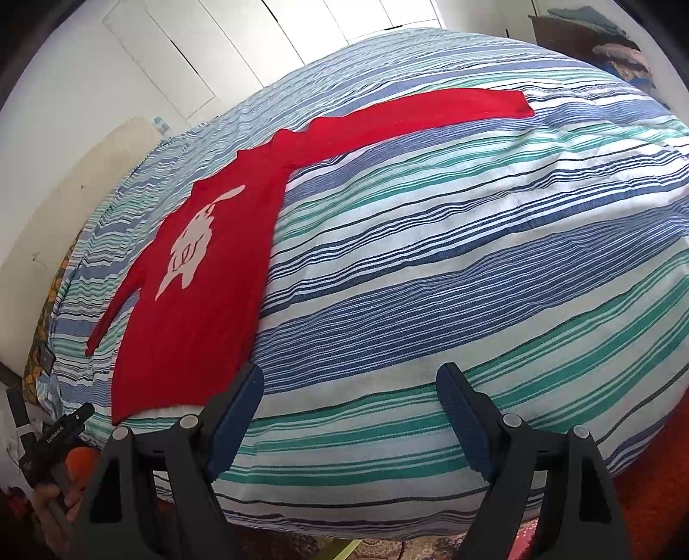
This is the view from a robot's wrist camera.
Estimate the distance between the camera and pixel <325, 161>. Answer in centimeters. -> about 29.3 cm
Locate the sweater and estimate the distance from the camera (centimeters). -> <203, 284>, 26.3 cm
